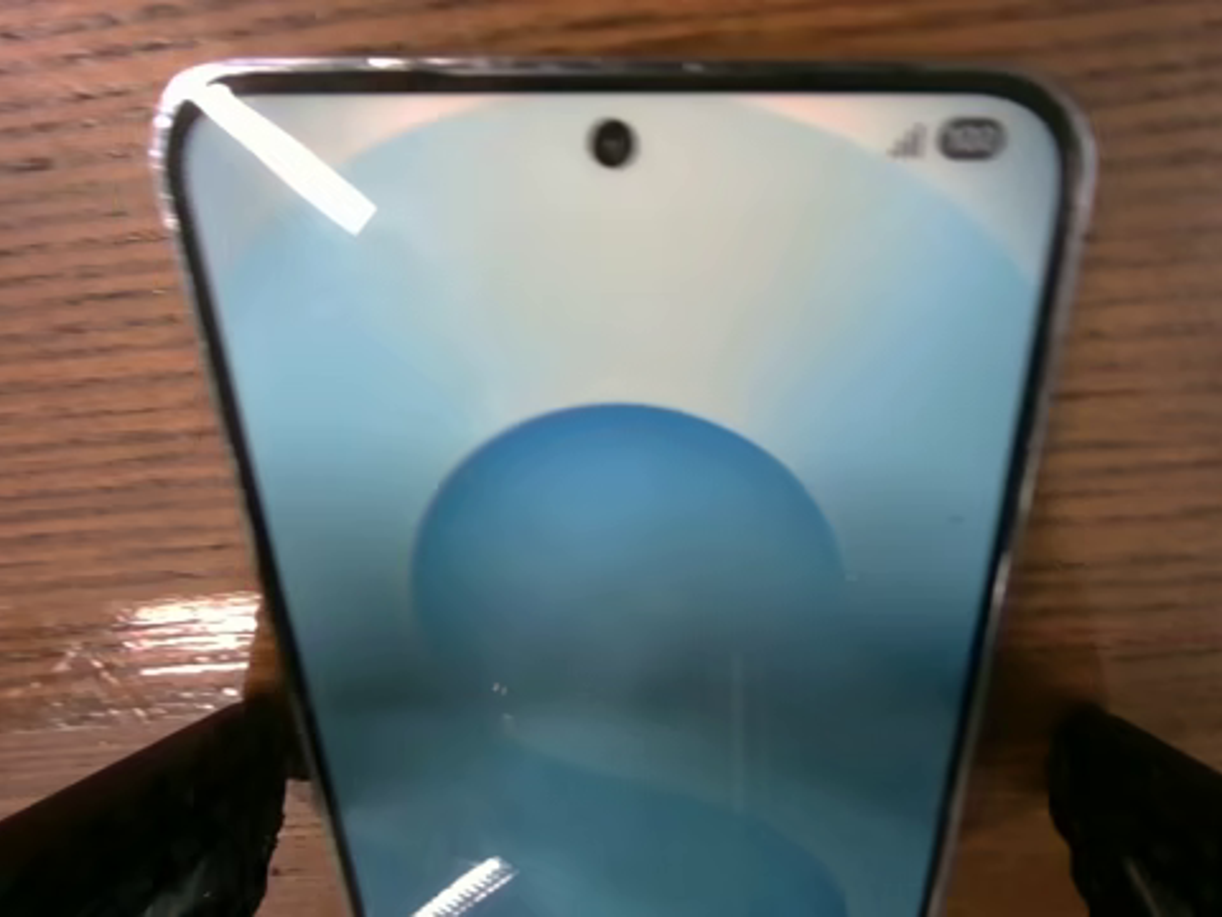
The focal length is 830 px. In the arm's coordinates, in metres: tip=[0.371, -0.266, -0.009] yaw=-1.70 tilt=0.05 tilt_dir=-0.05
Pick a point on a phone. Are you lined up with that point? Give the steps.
Phone: pixel (627, 306)
Where the gripper would land: (676, 753)
Offset right in the picture ≈ -0.005 m
Offset up in the picture ≈ 0.053 m
Picture right, in the arm's axes = (cos(yaw), sin(yaw)) = (cos(-1.70), sin(-1.70)) = (-0.129, -0.992)
Picture up, in the arm's axes = (-sin(yaw), cos(yaw)) = (0.992, -0.129)
Move = offset right × picture right + offset up × picture up = -0.005 × (-0.129, -0.992) + 0.053 × (0.992, -0.129) = (0.053, -0.002) m
New position = tip + move = (0.371, -0.266) + (0.053, -0.002) = (0.424, -0.268) m
Distance to move = √(0.053² + (-0.002)²) = 0.053 m
Lined up (within 0.02 m)? 0.053 ≥ 0.02, so no
